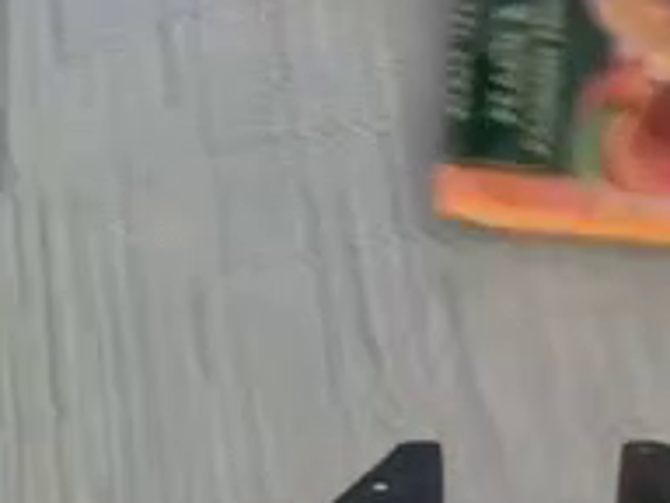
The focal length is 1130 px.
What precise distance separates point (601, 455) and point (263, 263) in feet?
0.216

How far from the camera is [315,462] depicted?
18.3 cm

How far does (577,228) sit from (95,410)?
87 mm

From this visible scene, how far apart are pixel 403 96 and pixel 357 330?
0.046 meters

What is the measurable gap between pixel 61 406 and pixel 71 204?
0.121ft

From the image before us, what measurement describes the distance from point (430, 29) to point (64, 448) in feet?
0.330

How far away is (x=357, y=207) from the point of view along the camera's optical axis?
0.200 m

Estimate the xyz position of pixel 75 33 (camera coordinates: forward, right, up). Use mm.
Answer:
(217, -48, 41)

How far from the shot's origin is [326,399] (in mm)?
187

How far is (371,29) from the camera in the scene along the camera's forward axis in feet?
0.704

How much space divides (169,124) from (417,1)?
0.172 ft

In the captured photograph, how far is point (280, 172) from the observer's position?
204 mm

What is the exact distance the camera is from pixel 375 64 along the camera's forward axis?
21.1 centimetres

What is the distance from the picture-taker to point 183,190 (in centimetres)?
20.4

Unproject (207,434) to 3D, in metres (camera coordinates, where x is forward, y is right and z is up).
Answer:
(0.186, -0.021, -0.030)

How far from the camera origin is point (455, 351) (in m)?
0.189

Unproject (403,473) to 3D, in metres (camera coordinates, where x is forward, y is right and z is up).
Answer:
(0.095, 0.006, -0.019)

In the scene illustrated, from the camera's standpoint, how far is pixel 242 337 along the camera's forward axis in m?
0.192
